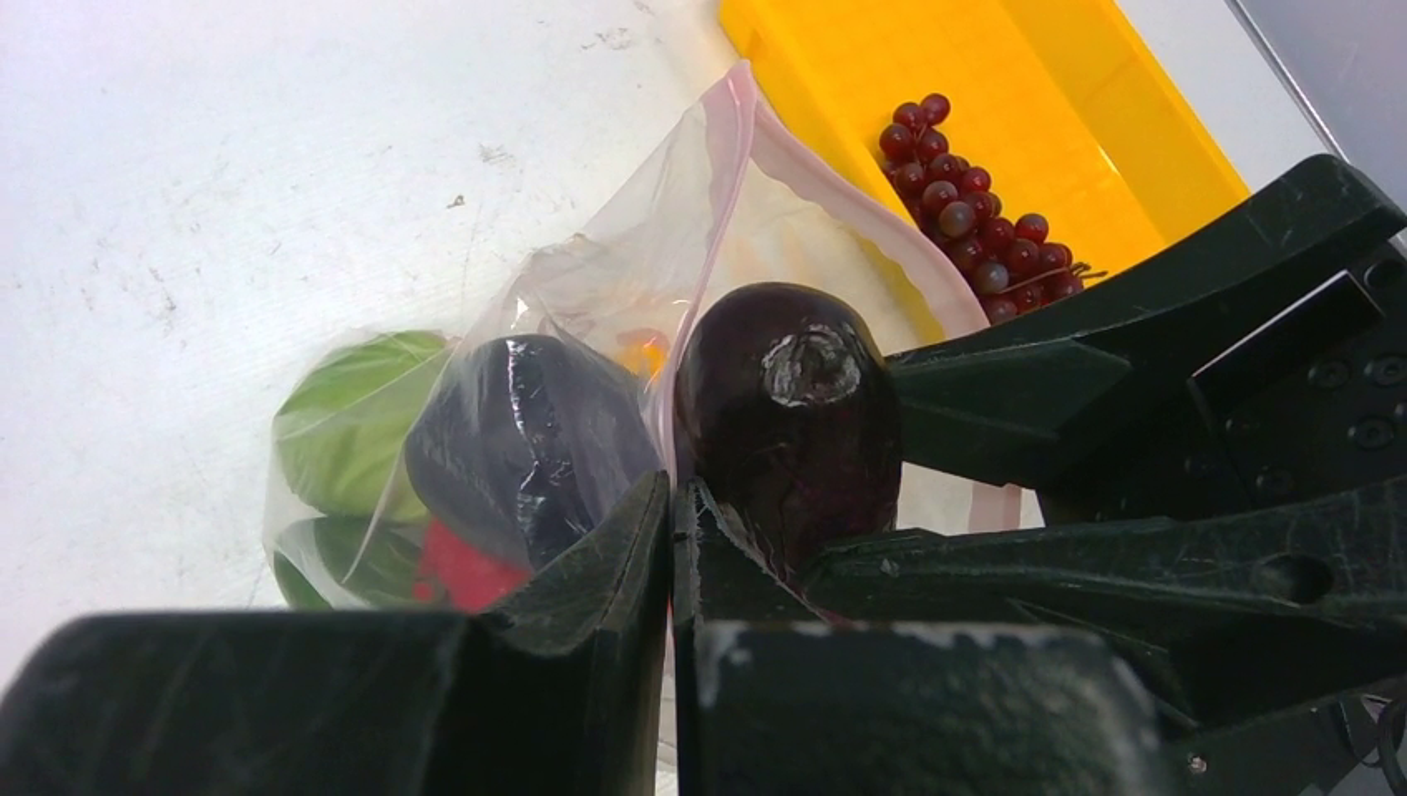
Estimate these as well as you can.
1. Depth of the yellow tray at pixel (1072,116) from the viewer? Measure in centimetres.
about 52.9 cm
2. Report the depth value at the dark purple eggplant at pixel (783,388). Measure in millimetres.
about 128 mm
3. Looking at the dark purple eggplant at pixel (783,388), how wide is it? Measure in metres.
about 0.041 m
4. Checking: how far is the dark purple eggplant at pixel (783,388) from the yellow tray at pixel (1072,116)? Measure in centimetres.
about 52.4 cm
